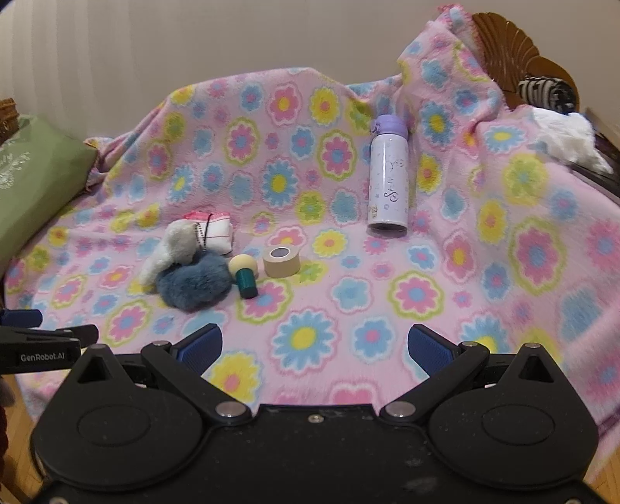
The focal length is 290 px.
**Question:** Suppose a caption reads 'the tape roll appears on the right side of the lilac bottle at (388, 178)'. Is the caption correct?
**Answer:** no

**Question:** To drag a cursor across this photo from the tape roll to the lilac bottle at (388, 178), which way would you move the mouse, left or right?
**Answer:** right

